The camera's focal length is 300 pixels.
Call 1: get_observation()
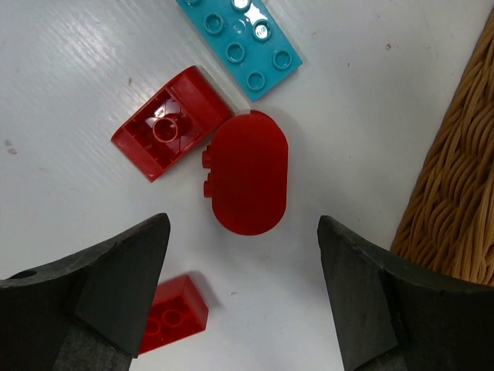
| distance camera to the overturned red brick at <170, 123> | 15.9 cm |
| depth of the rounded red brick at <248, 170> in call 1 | 15.4 cm |
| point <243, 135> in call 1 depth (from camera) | 14.9 cm |
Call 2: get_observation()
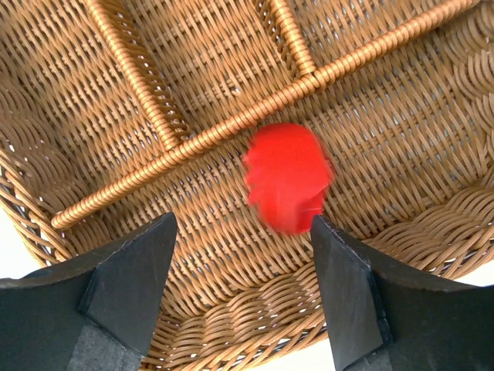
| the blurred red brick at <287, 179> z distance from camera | 17.5 cm |
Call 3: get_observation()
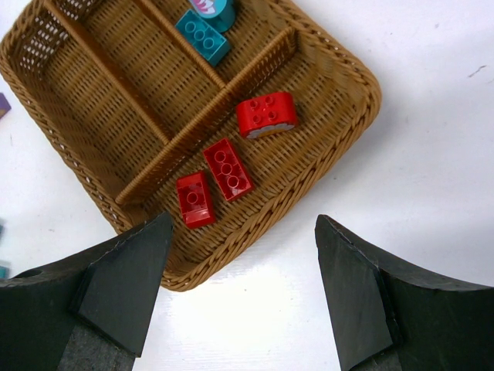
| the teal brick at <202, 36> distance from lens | 35.5 cm |
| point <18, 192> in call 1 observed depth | 18.4 cm |
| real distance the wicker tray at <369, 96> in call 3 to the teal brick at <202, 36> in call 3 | 20.5 cm |
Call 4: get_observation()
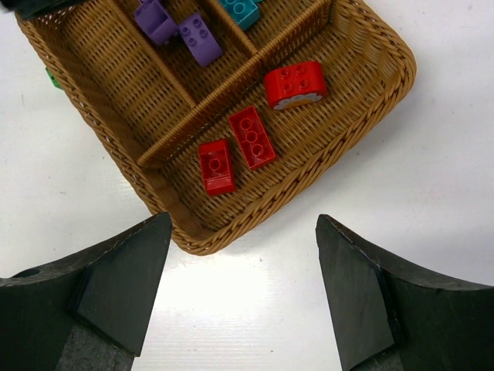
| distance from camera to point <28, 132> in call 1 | 17.3 cm |
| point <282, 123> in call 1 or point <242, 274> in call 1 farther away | point <242, 274> in call 1 |
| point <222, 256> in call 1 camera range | 19.9 cm |
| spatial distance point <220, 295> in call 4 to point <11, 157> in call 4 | 35.7 cm |
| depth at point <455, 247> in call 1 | 14.1 cm |
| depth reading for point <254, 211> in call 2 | 21.7 cm |
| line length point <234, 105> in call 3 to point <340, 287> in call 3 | 27.5 cm |
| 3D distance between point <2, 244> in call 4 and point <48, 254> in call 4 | 7.7 cm |
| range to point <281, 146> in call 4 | 34.6 cm |
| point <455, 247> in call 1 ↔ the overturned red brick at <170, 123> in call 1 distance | 15.2 cm |
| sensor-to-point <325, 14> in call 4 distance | 31.7 cm |
